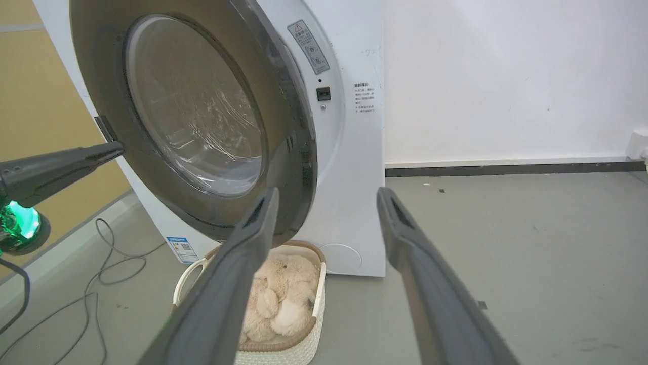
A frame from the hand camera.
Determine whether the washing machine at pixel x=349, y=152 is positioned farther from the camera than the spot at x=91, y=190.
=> no
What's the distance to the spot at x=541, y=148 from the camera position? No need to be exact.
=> 87 cm
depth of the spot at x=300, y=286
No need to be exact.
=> 49 cm
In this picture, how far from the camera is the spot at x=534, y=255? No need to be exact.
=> 63 cm
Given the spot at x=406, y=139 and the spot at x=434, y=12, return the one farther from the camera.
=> the spot at x=406, y=139
